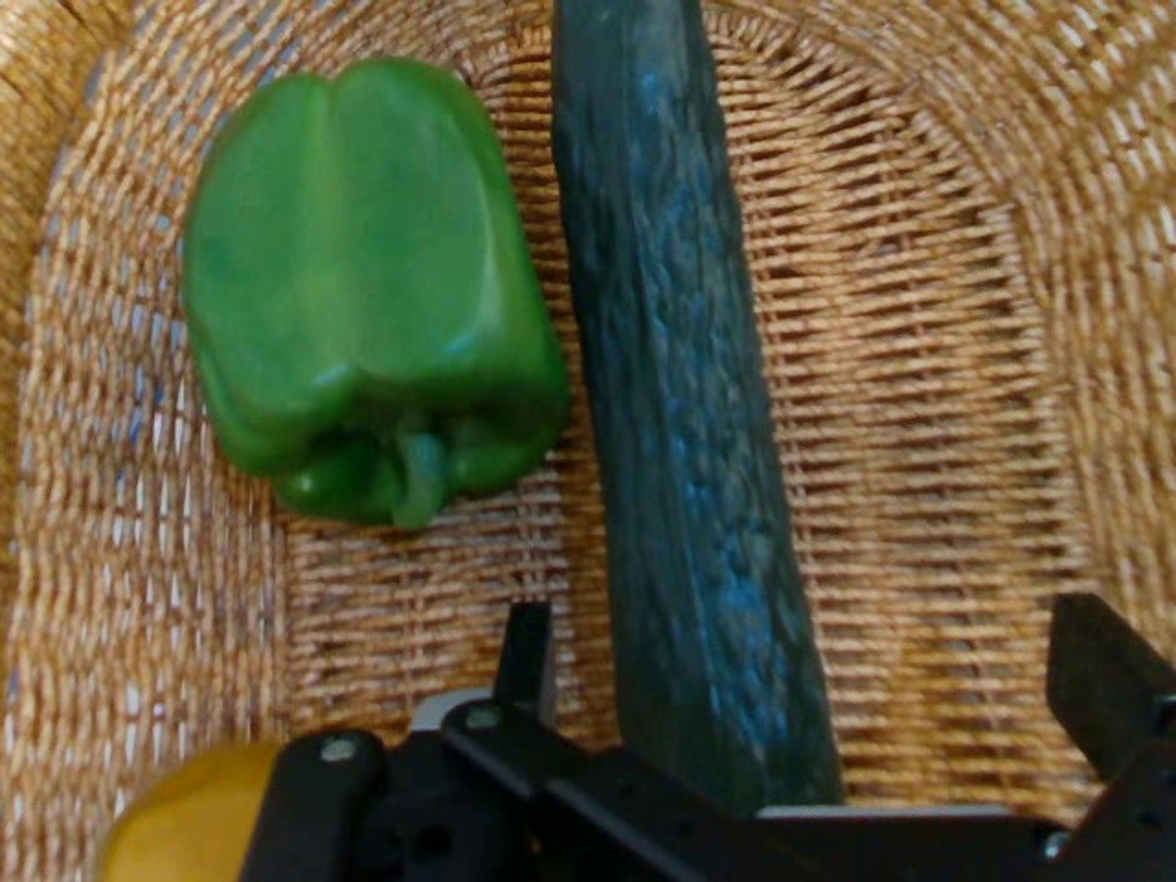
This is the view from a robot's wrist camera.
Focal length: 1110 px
| the pepper width, estimated (cm) | 6.3 |
| the pepper maximum length (cm) | 9.0 |
| line length the cucumber near <721, 680> to the basket near <958, 166> (cm) | 14.1 |
| depth to the cucumber (cm) | 19.1 |
